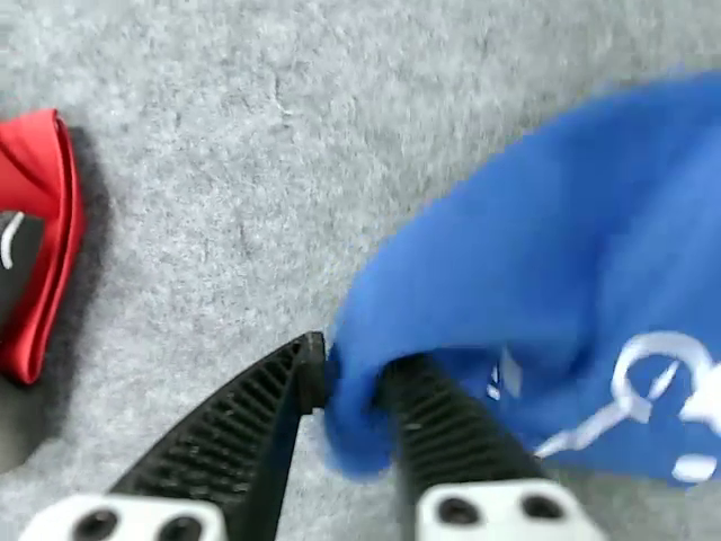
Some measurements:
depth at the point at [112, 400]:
219 millimetres.
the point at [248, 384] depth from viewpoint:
110 millimetres.
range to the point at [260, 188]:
221 millimetres.
